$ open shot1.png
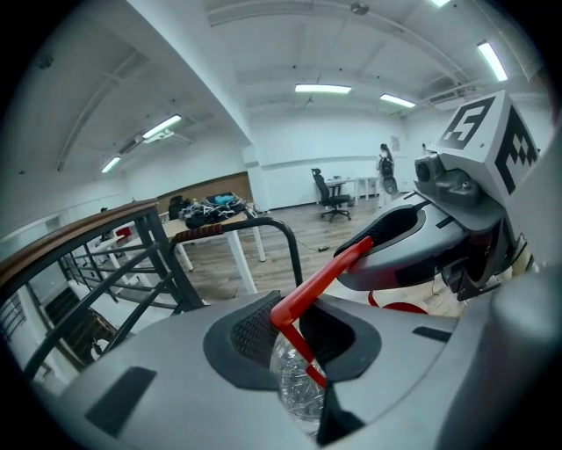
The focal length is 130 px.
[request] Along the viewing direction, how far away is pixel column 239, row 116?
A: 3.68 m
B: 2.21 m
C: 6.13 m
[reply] B
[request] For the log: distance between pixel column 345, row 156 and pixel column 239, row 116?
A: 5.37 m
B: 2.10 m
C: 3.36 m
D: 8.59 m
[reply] C
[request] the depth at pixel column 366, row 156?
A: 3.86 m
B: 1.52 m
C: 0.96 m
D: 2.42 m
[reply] A
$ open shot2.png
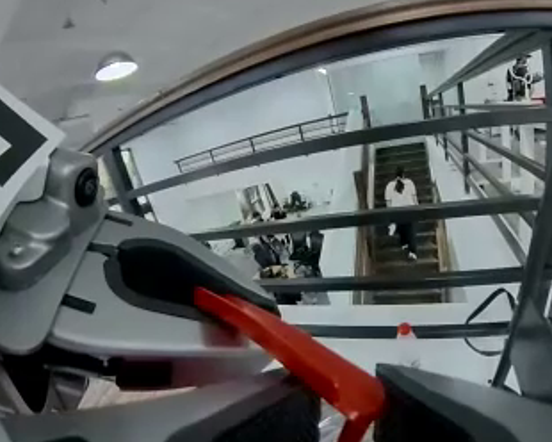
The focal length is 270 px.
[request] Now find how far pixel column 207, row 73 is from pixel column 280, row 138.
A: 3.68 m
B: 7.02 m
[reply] B
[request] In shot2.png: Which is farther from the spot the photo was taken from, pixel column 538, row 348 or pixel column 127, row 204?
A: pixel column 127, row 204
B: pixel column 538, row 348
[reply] A
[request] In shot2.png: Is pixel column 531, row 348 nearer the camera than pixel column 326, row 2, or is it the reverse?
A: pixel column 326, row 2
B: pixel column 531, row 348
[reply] B
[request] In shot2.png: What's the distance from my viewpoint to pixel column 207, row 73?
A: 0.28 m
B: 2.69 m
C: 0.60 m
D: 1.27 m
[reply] C
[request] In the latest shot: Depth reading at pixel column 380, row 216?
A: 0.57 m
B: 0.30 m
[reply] A
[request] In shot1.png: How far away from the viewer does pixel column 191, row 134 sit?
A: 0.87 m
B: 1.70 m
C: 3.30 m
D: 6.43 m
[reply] C
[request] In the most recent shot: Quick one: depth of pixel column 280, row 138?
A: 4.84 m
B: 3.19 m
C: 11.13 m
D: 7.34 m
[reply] D
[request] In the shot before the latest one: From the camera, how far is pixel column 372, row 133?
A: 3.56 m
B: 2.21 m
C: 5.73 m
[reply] A
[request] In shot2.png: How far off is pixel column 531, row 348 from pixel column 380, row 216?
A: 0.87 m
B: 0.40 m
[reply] B
